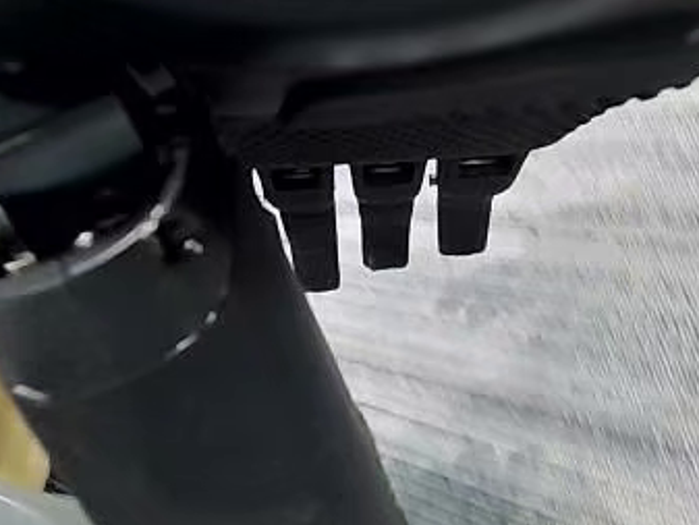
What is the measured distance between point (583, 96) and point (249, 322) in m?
0.039

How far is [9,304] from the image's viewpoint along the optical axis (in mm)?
52

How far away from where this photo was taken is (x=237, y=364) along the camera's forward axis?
6.0 centimetres

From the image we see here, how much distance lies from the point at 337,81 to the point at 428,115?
12 mm

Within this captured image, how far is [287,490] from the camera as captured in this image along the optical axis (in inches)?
2.60

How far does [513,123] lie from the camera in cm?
7.0

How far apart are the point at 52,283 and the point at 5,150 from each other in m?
0.014

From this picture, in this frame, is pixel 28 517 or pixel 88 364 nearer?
pixel 88 364

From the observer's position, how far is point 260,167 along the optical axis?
7.3 centimetres

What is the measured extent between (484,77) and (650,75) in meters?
0.015

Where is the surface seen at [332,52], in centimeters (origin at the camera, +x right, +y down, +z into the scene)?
(-0.2, -1.8, 5.4)

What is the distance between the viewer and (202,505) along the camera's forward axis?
6.4cm

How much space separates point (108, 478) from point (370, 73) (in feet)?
0.153

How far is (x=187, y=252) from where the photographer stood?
5.5 centimetres

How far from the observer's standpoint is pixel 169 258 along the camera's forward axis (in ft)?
0.178

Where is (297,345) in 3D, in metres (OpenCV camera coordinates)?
(-0.006, 0.009, 0.066)

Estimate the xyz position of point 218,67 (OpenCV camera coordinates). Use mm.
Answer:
(-12, -17, 56)

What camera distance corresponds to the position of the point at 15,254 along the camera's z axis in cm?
6.1

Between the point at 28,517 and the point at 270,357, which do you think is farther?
the point at 28,517

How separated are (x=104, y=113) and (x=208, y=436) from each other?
0.032 metres
